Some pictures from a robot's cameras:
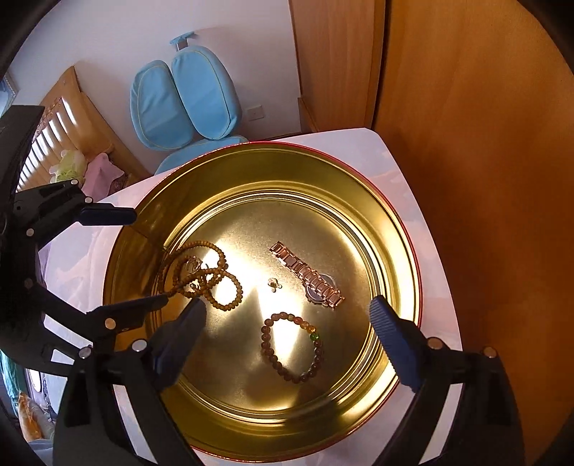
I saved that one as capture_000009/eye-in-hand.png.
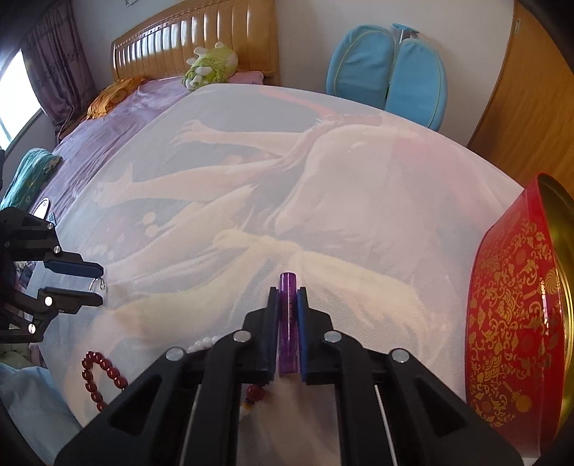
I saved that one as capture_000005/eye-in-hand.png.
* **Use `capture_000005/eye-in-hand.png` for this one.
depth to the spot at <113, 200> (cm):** 18.3
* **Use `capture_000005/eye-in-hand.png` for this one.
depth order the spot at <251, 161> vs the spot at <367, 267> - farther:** spot at <251, 161>
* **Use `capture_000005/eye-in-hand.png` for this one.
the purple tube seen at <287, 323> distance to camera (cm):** 11.3
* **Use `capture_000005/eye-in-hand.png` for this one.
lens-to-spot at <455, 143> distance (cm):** 21.9
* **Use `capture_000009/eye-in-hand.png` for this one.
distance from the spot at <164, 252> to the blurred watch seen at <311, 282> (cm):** 17.9
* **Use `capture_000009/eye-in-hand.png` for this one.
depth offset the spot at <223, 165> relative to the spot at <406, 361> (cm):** 14.0
